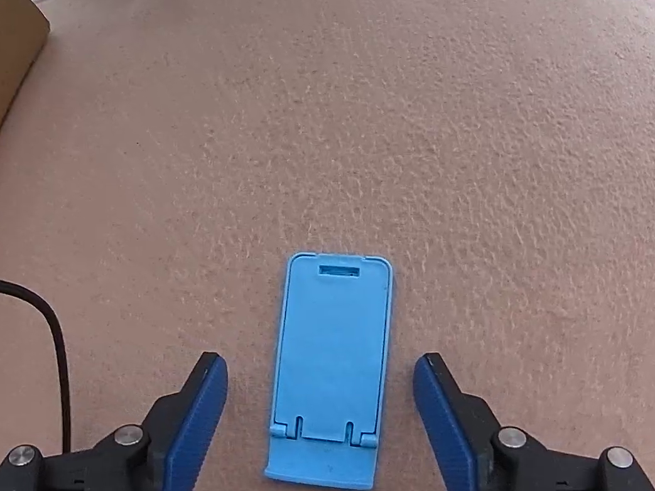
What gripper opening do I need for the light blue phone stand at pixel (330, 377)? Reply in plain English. Edge to edge, the light blue phone stand at pixel (330, 377) spans 3.7 cm.
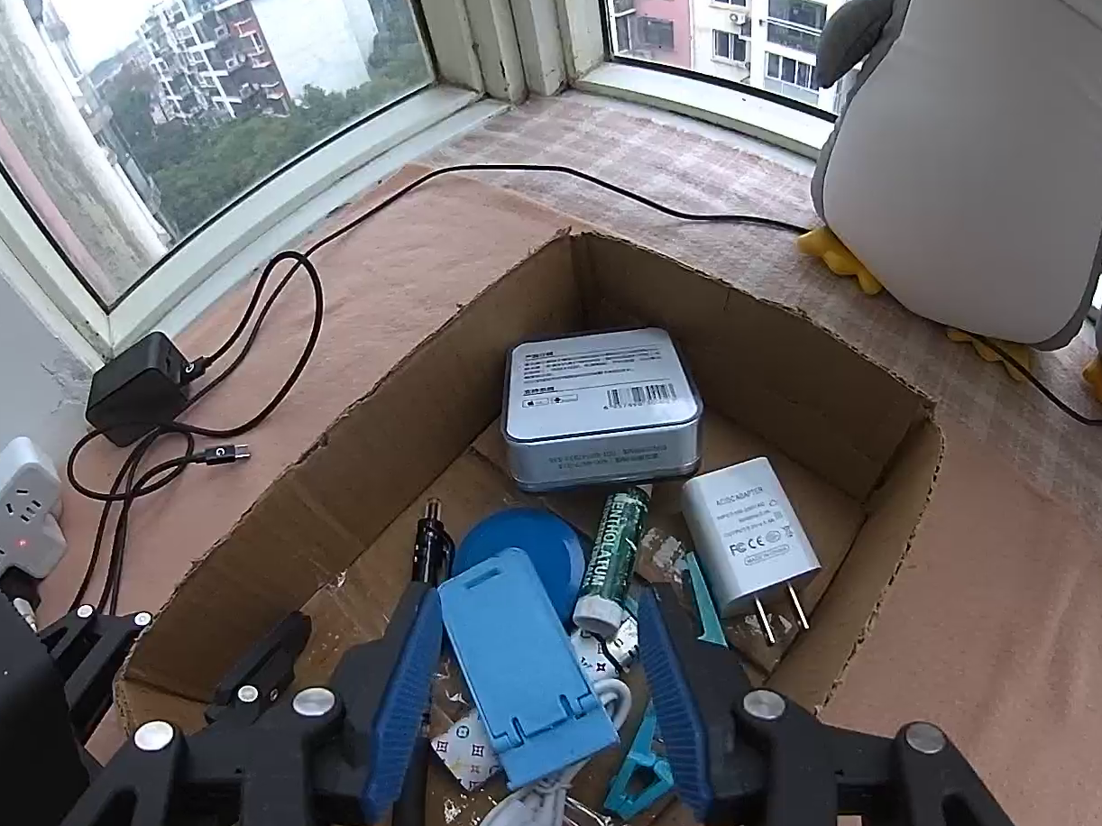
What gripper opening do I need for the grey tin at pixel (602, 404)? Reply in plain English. Edge to edge, the grey tin at pixel (602, 404) spans 7.0 cm.
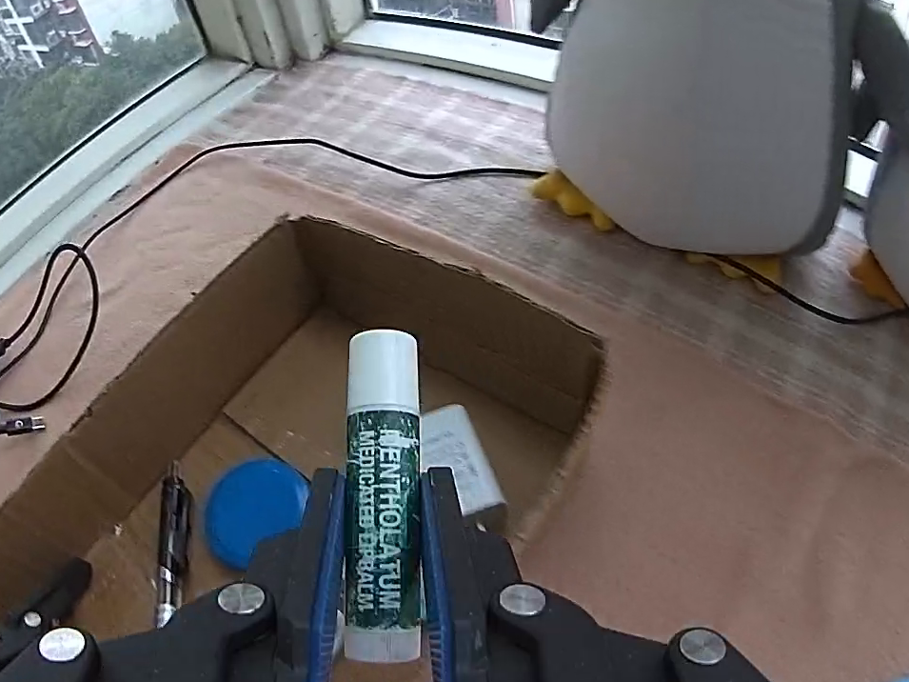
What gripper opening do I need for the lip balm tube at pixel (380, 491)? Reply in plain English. Edge to edge, the lip balm tube at pixel (380, 491) spans 1.4 cm.
